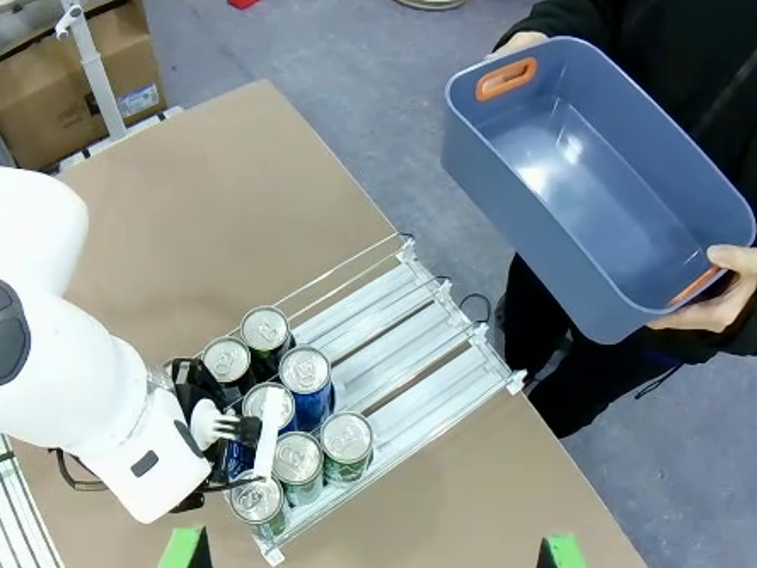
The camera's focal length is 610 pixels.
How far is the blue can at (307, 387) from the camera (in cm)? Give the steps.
Real size ≈ 4.1 cm
Edges: (292, 393), (331, 380)
Size in pixels = √((331 − 292)² + (393 − 380)²) = 41 px
Distance = focal length × real size / size in pixels = 610 × 4.1 / 41 = 61.0 cm
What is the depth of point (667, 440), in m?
1.732
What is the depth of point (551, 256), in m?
0.513
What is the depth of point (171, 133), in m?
0.889
